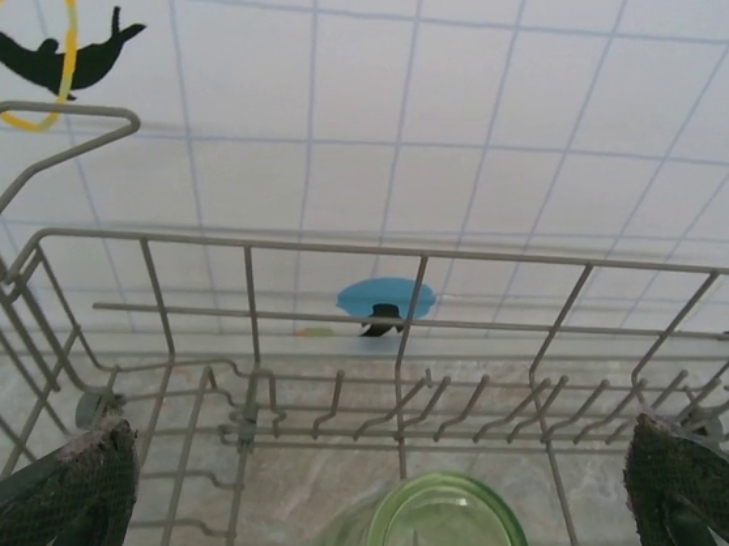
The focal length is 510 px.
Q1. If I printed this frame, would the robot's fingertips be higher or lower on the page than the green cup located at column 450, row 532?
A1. higher

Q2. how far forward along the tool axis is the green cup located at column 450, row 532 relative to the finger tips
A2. 2.1 inches

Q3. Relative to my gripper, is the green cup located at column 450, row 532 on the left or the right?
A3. right

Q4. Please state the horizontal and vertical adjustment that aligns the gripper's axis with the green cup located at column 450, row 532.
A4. 1.0 inches right / 3.9 inches down

